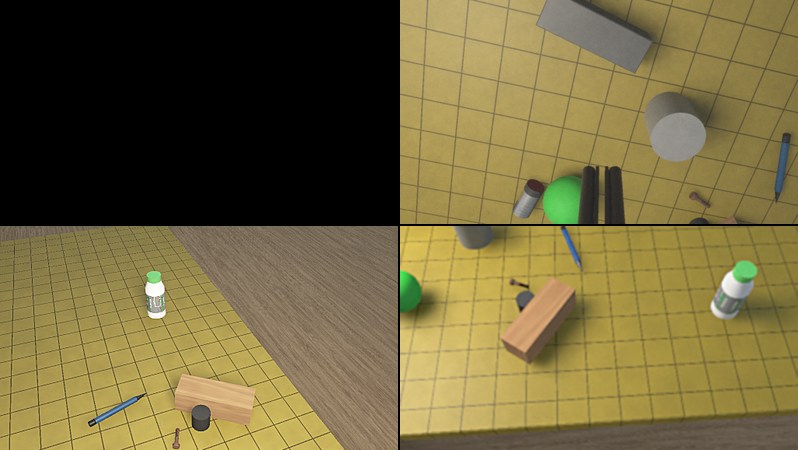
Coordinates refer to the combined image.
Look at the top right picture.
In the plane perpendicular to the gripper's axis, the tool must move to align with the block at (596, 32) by 0.7 cm left and 0.2 cm up.
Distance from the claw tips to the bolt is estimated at 39.4 cm.
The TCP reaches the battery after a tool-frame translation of 9.9 cm left, 22.5 cm down and 27.1 cm forward.
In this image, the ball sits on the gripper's left.
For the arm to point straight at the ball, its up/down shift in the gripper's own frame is 20.2 cm down.
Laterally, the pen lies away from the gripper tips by 24.0 cm right.
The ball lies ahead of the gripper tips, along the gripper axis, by 23.9 cm.
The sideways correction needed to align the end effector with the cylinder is 7.9 cm right.
